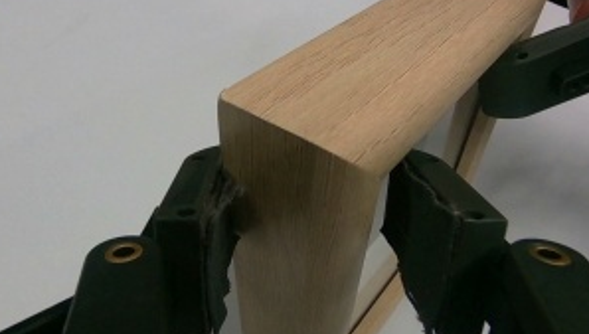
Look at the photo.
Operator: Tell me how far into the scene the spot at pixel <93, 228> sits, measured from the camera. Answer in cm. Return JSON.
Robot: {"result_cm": 18.9}
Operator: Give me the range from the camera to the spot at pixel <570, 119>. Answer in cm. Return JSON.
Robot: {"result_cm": 30.4}
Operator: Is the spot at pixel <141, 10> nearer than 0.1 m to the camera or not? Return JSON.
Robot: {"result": false}
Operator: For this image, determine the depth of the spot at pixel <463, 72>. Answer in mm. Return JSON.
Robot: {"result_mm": 91}
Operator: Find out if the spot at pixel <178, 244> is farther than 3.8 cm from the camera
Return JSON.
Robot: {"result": true}
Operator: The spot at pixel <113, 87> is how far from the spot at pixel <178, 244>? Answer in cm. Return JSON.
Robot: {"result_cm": 21.4}
